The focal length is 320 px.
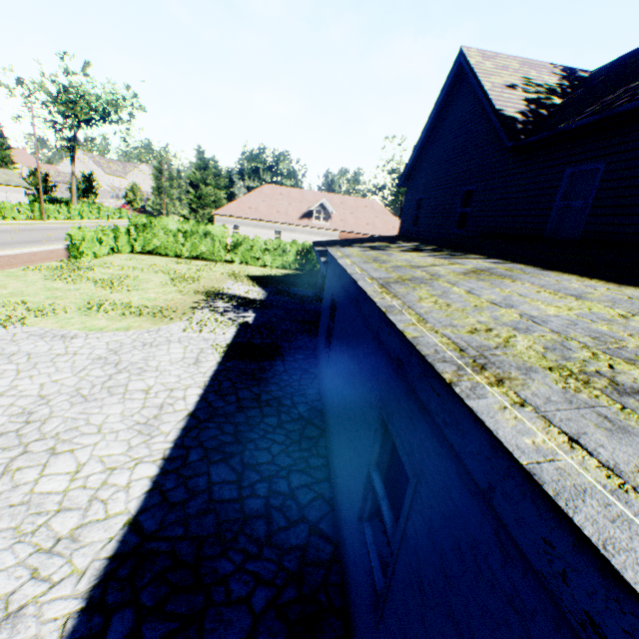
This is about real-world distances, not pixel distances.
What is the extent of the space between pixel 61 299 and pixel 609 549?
15997 millimetres

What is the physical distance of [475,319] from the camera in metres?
2.55

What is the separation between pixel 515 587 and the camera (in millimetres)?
1279

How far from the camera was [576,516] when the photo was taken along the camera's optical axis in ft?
3.00

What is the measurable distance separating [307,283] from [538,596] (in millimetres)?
21380

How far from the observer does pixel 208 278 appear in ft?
64.3

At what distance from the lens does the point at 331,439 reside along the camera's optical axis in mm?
5832

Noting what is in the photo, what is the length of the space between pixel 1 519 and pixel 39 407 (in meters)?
2.71

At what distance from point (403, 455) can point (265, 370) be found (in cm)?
684

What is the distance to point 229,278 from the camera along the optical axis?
66.4 feet

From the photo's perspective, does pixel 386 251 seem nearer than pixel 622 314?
No

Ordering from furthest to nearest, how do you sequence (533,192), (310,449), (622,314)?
1. (533,192)
2. (310,449)
3. (622,314)

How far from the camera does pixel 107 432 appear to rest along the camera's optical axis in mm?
5855

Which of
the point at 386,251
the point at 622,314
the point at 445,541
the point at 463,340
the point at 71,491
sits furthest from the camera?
the point at 386,251

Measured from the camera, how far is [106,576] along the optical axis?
3662 millimetres

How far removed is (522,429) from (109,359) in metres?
9.59

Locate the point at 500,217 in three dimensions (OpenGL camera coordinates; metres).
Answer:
(5.48, 3.10, -9.66)

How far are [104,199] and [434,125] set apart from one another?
89367 millimetres

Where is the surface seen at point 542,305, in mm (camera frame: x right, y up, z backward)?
(1956, 127, -2801)

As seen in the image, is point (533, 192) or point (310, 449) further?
point (533, 192)

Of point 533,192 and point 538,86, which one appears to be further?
point 538,86

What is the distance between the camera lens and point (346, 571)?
384cm

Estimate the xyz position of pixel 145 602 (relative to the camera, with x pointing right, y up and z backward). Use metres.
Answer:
(-1.89, -3.08, -3.47)
